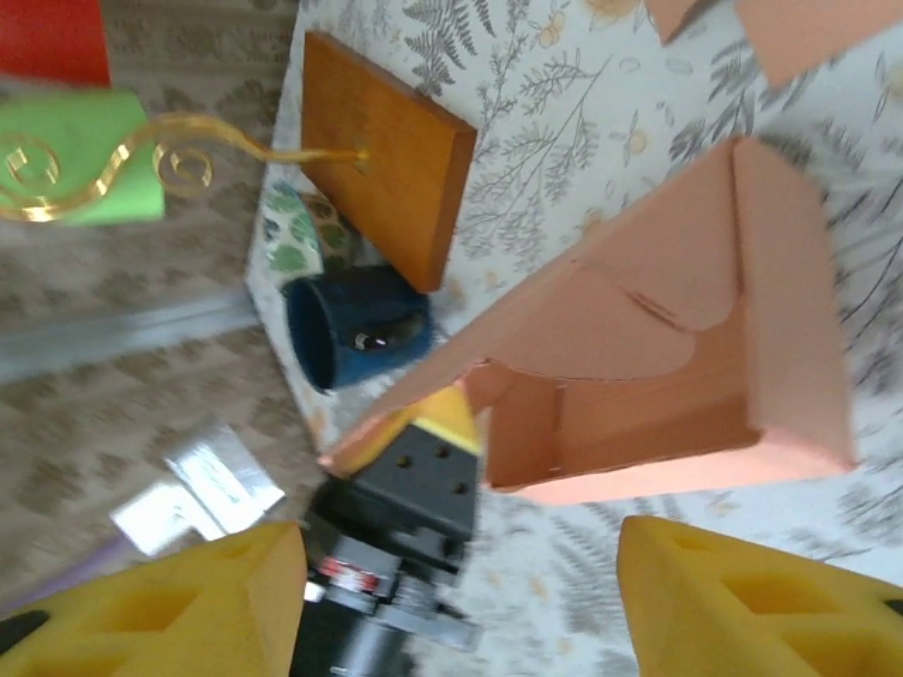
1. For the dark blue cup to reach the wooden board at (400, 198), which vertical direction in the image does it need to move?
Up
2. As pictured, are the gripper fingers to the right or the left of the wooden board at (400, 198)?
Right
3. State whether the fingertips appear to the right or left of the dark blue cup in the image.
Right
